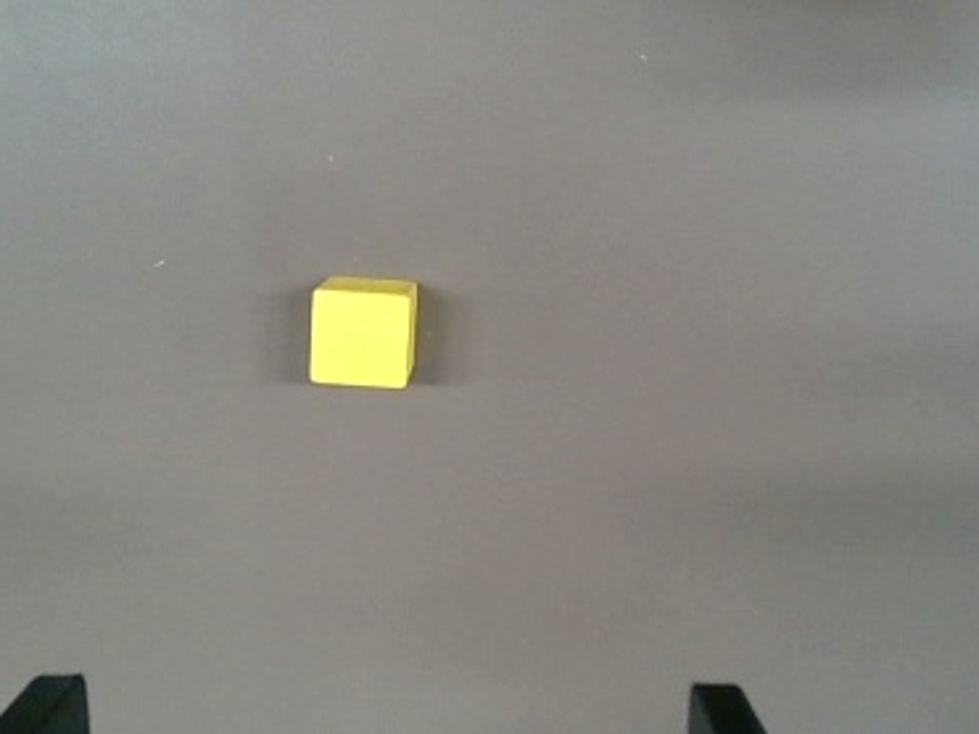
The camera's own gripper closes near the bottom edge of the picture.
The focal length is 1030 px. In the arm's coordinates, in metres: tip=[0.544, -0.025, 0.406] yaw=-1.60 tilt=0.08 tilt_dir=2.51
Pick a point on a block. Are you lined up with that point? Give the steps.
Block: pixel (365, 333)
Going straight down, the gripper lands at: (470, 313)
Error right in the image ≈ -0.051 m
Error up in the image ≈ -0.002 m
Image right, in the arm's axes = (cos(yaw), sin(yaw)) = (cos(-1.60), sin(-1.60)) = (-0.029, -1.000)
Image up, in the arm's axes = (-sin(yaw), cos(yaw)) = (1.000, -0.029)
Move = error right · image right + error up · image up = -0.051 · (-0.029, -1.000) + (-0.002) · (1.000, -0.029) = (-0.001, 0.051) m
Target = tip + move = (0.544, -0.025) + (-0.001, 0.051) = (0.543, 0.026) m
Distance to move = √((-0.001)² + 0.051²) = 0.051 m
Lined up (within 0.02 m)? 0.051 ≥ 0.02, so no
